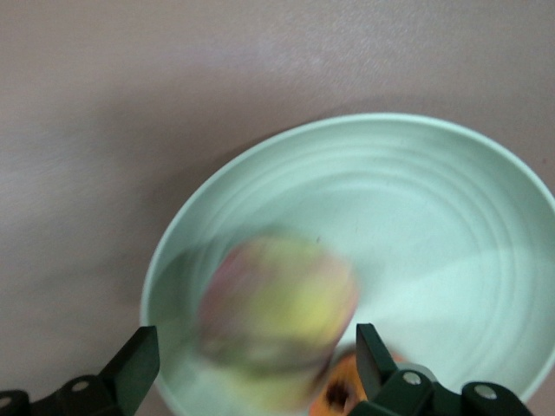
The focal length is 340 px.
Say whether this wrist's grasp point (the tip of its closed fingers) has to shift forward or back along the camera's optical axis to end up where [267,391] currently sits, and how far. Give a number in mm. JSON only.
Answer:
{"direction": "forward", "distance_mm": 31}

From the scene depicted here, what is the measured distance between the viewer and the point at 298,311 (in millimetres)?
178

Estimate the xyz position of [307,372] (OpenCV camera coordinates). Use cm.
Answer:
(1.6, 9.2, 18.9)

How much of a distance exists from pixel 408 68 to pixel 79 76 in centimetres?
15.4

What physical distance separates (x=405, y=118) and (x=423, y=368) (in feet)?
0.532

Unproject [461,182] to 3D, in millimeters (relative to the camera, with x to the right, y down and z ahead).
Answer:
(92, -14, 168)

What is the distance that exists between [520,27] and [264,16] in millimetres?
118

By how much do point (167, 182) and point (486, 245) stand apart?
0.175 metres

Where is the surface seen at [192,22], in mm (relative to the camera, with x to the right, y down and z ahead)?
(-39, -83, 148)

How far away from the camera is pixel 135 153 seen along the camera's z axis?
16.7cm

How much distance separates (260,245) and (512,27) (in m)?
0.158

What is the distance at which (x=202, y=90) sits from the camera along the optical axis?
0.519 feet

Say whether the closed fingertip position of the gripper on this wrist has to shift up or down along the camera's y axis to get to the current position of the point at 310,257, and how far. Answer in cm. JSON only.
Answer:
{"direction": "up", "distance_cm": 3.4}

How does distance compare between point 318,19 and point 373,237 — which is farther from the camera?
point 373,237

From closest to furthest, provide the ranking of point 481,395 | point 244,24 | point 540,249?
point 481,395, point 244,24, point 540,249

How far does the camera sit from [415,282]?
19.6cm

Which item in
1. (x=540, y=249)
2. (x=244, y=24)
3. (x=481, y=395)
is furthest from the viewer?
(x=540, y=249)

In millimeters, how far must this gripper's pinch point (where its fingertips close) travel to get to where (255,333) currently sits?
19

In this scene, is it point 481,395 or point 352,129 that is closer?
point 481,395

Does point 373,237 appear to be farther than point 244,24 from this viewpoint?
Yes

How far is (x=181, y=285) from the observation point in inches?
7.25

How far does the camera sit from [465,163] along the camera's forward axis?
0.529 ft

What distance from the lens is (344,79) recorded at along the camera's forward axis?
0.520 ft

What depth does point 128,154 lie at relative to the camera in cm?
16.7

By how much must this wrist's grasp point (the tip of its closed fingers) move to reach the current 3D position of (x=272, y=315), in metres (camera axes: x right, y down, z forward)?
(0.007, -0.004, 0.014)

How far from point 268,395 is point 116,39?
8.01 inches

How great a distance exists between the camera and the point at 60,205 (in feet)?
0.575
